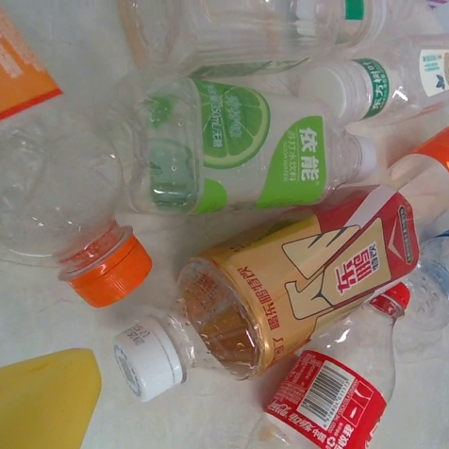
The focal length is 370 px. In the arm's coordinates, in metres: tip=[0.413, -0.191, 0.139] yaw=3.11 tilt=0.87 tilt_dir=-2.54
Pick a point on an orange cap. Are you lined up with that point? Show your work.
Orange cap: at (114, 278)
Going straight down, the gripper lands at: (144, 316)
Gap right in the image ≈ -0.015 m
Gap up in the image ≈ 0.017 m
Image right, in the arm's axes = (cos(yaw), sin(yaw)) = (cos(3.11), sin(3.11)) = (-1.000, 0.032)
Image up, in the arm's axes = (-sin(yaw), cos(yaw)) = (-0.032, -1.000)
Move = gap right × image right + gap up × image up = -0.015 × (-1.000, 0.032) + 0.017 × (-0.032, -1.000) = (0.014, -0.017) m
New position = tip + move = (0.413, -0.191) + (0.014, -0.017) = (0.427, -0.208) m
Distance to move = √(0.014² + (-0.017)²) = 0.022 m
Lined up (within 0.02 m)? 0.022 ≥ 0.02, so no
